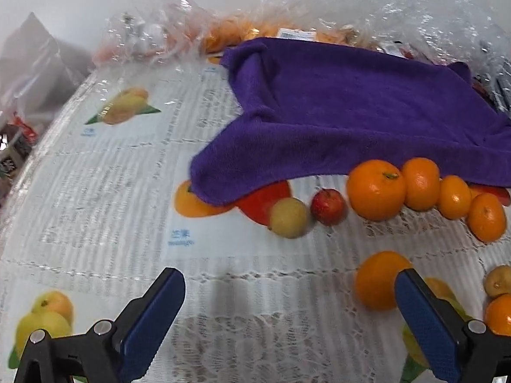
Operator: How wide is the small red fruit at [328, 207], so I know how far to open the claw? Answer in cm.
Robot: 2.3 cm
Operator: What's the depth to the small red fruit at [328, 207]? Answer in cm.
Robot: 16.7 cm
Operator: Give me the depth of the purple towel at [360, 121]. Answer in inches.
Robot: 10.0 in
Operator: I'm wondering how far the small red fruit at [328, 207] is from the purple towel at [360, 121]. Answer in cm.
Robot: 12.9 cm
